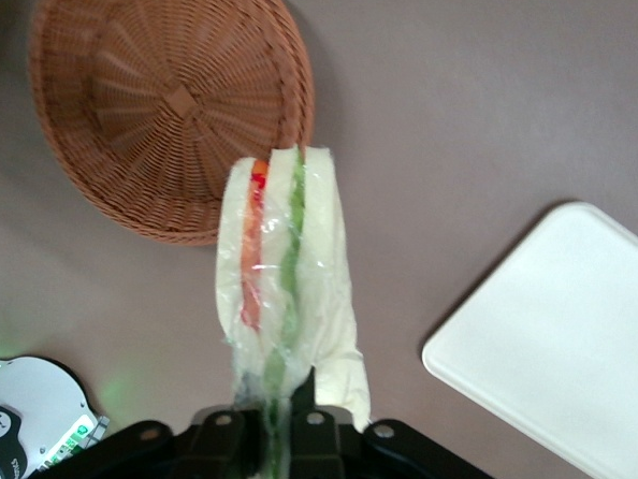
need distance the spot at (57, 11) to the spot at (345, 212)
Measure in cm.
=> 34.4
Please report the distance between the lens and the spot at (504, 293). Measure in cm.
=> 47.9
Which object, the spot at (57, 11) or the spot at (602, 348), has more distance to the camera?
=> spot at (602, 348)
distance from camera to the spot at (90, 398) (cm)?
=> 64.6
How far does the camera sit from the spot at (345, 212) (cm)?
=> 47.7
